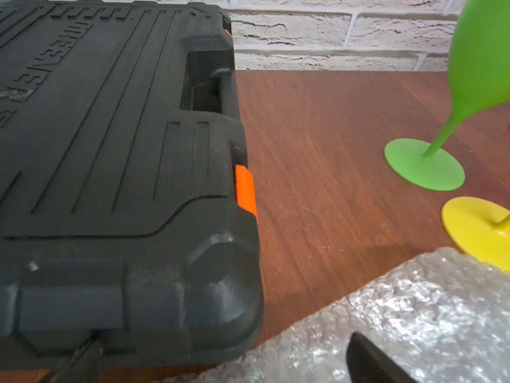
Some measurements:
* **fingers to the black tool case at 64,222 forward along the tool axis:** 2.3 centimeters
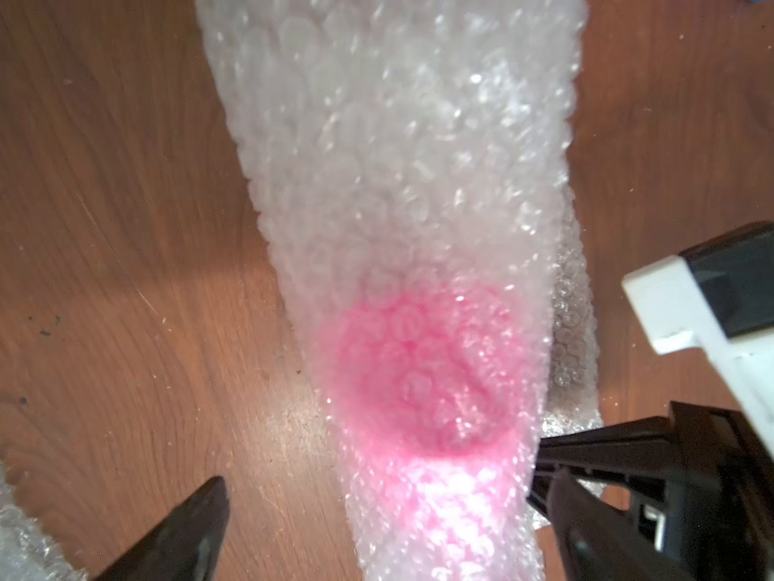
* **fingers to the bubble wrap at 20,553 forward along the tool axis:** 3.1 centimeters
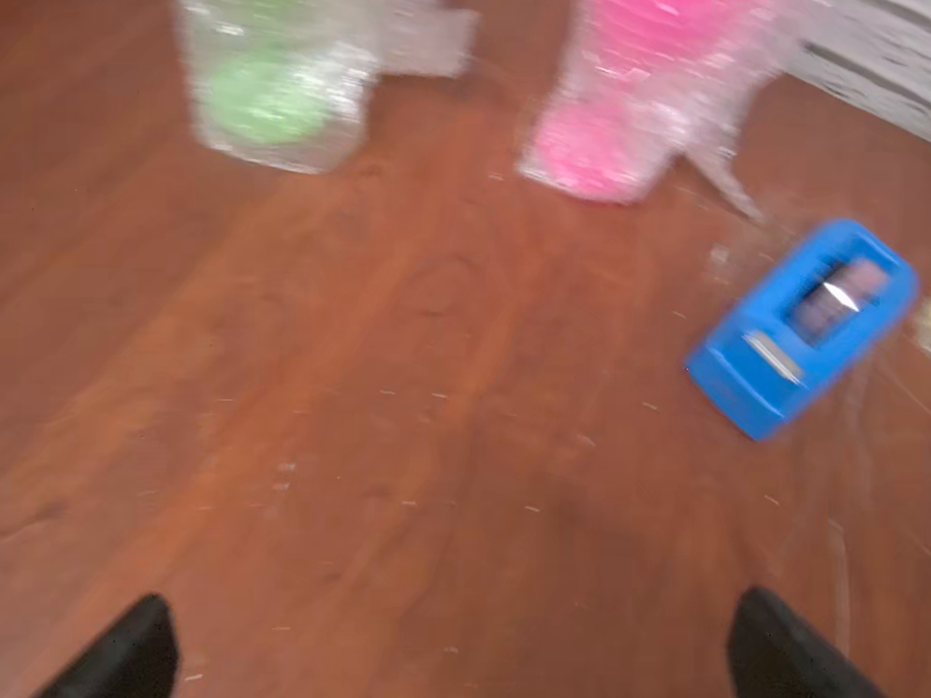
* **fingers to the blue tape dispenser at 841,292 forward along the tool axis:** 19.8 centimeters
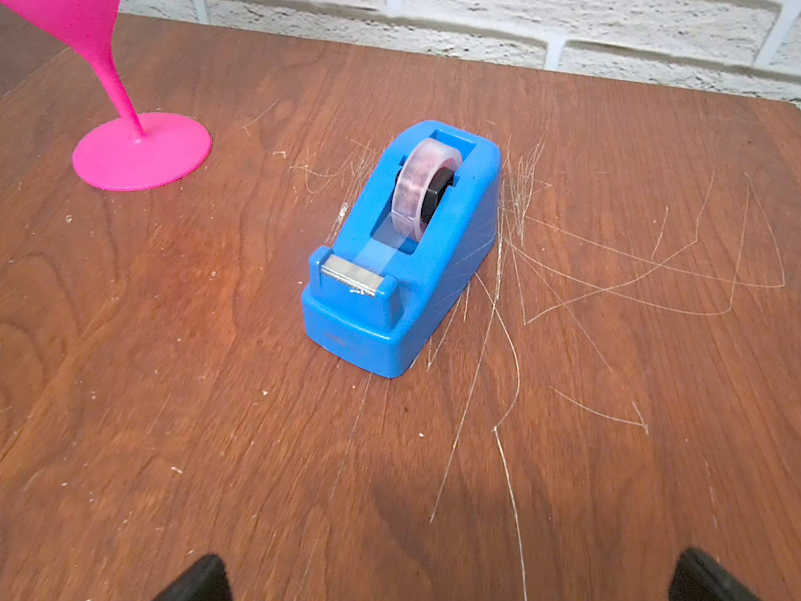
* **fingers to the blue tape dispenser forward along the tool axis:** 12.5 centimeters
